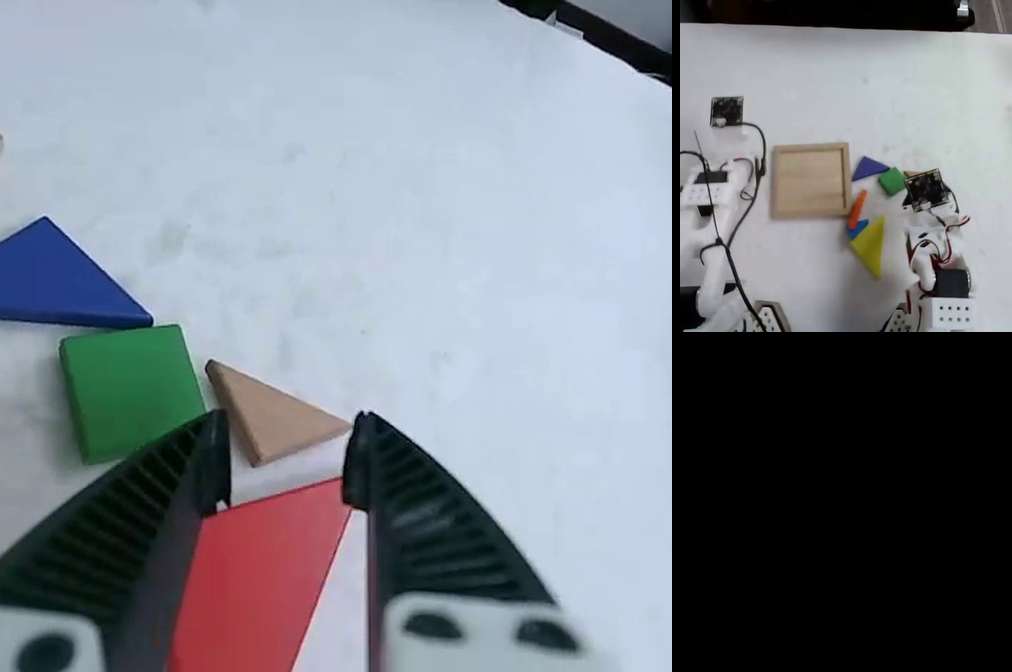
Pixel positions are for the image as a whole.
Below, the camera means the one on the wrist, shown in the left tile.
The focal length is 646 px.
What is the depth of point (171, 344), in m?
0.18
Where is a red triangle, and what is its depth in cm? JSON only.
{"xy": [258, 565], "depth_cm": 16.9}
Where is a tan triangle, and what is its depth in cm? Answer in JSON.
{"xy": [273, 411], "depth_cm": 18.4}
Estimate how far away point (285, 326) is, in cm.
20.2
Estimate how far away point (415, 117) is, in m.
0.27
